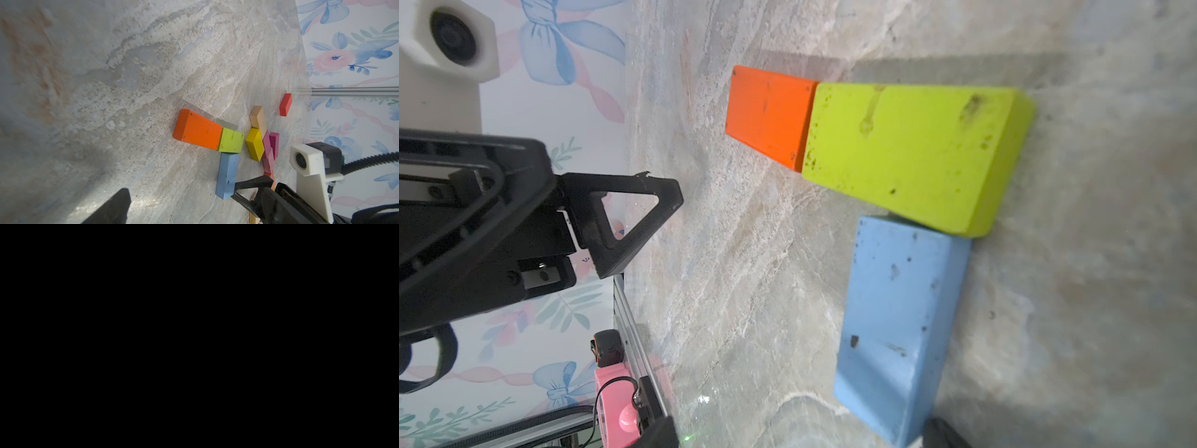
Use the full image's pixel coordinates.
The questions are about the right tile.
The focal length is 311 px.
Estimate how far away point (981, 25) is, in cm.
7.9
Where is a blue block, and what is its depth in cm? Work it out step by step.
Position in the image: (900, 327)
Opposite edges: (868, 427), (917, 226)
Size in the image = √((917 - 868)² + (427 - 226)²) = 207 px
Physical size ≈ 6.1 cm
Distance = focal length · physical size / size in the image = 311 · 6.1 / 207 = 9.2 cm
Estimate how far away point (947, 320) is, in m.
0.086
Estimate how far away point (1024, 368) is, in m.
0.078
